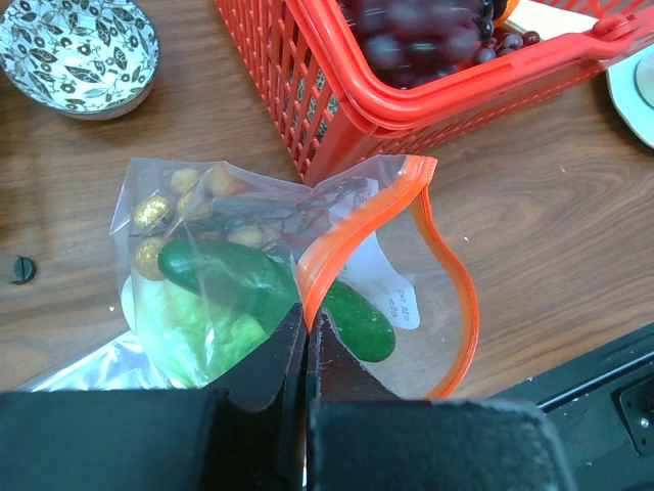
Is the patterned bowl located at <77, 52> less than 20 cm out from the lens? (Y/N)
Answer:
N
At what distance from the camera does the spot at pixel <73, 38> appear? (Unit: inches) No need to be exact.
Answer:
approximately 14 in
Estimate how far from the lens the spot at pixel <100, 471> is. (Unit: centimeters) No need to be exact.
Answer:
approximately 3 cm
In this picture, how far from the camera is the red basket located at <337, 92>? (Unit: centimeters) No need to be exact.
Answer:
approximately 18 cm
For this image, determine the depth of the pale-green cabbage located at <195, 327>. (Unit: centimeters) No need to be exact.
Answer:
approximately 27 cm
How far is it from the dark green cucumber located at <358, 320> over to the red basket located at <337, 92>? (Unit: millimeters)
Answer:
approximately 152 mm
